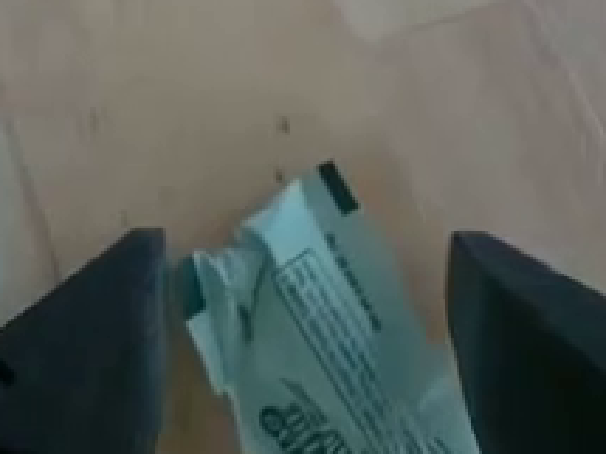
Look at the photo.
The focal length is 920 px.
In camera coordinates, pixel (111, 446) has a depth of 7.7cm.
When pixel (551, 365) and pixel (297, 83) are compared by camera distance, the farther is pixel (297, 83).
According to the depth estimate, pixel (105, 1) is 11.3cm from the camera.
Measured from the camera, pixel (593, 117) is 12.1cm away.
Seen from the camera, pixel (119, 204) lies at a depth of 11.1cm.
